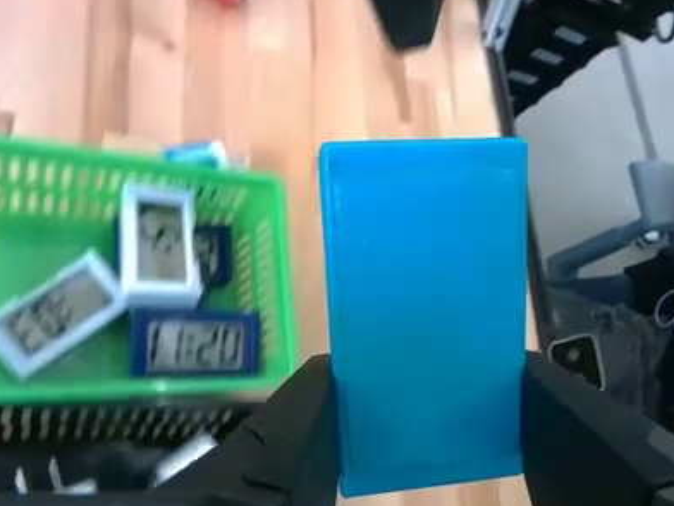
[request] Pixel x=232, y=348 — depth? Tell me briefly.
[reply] Looking through the camera, pixel x=232, y=348 is about 28.5 centimetres away.
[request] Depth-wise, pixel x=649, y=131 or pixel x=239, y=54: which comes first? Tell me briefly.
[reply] Of pixel x=649, y=131 and pixel x=239, y=54, the lower depth value goes to pixel x=239, y=54.
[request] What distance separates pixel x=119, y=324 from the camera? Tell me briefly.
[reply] The distance between the lens and pixel x=119, y=324 is 29.4 centimetres.
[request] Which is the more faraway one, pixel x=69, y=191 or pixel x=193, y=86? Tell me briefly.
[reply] Comparing how far pixel x=69, y=191 and pixel x=193, y=86 are from the camera, the farther is pixel x=193, y=86.
